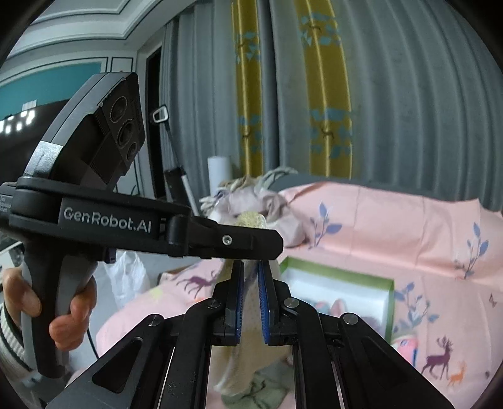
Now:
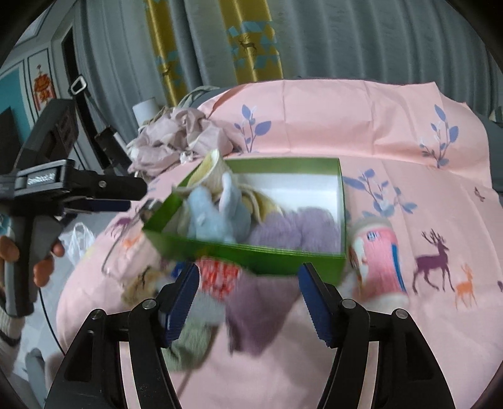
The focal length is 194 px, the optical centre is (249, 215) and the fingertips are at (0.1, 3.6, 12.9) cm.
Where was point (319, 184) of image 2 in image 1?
[373, 295]
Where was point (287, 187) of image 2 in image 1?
[346, 293]
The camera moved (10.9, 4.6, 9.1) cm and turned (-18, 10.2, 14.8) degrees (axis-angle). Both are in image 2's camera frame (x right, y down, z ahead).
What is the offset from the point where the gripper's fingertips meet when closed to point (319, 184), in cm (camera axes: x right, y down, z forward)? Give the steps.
Same point in image 1: (373, 295)
Lens distortion: too large to triangulate
Estimated depth ~ 32.8 cm
Right of the camera ~ 12.5 cm
Down from the camera ~ -5.5 cm
Offset = (right, down, depth) - fingertips = (12.5, -5.5, 32.8) - (0.1, 3.6, 12.9) = (12.4, -9.1, 19.9) cm
Between the fingers? no
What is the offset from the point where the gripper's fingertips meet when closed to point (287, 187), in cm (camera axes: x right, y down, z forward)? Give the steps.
Same point in image 1: (346, 293)
Lens distortion: too large to triangulate
Estimated depth ~ 35.5 cm
Right of the camera = (x - centre x) * depth / focal length = (287 - 249) * 35.5 / 194 = 7.0 cm
Down from the camera = (y - centre y) * depth / focal length = (187 - 215) * 35.5 / 194 = -5.1 cm
Offset = (right, down, depth) - fingertips = (7.0, -5.1, 35.5) - (0.1, 3.6, 12.9) = (6.9, -8.7, 22.6) cm
Between the fingers? no
